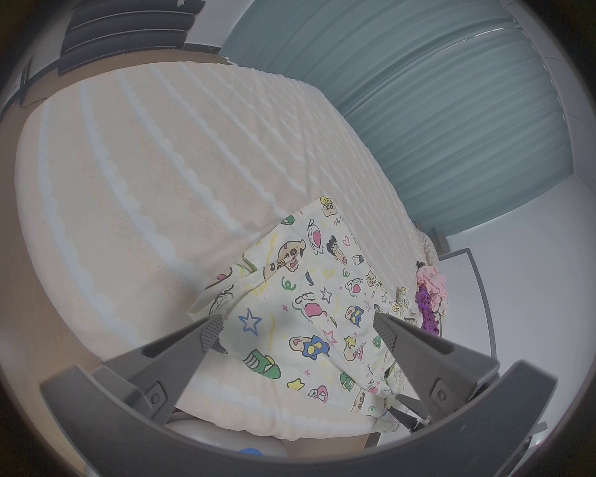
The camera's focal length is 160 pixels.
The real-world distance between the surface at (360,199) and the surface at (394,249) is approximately two hundred fifty-five millimetres.
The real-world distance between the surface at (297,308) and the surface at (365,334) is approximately one hundred seventy-nine millimetres.
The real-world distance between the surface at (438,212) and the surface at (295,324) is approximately two thousand two millimetres.
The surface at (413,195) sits one thousand three hundred eighty-seven millimetres from the camera.
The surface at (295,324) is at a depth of one hundred seventy-six millimetres.
